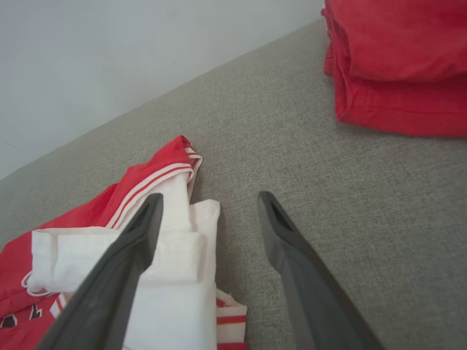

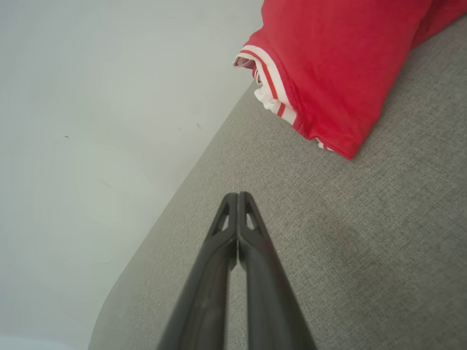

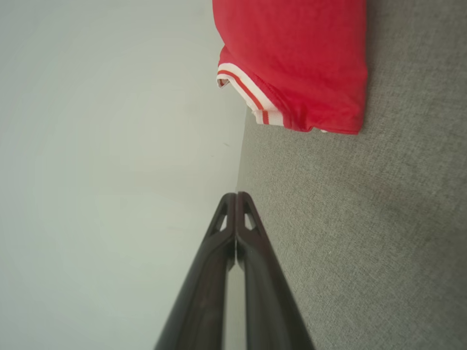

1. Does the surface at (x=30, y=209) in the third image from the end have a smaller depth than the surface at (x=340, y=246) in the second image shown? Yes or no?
No
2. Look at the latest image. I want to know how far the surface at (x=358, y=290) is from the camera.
5 inches
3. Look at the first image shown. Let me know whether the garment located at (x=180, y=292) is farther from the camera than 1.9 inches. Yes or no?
Yes
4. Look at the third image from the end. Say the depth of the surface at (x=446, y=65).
5 inches
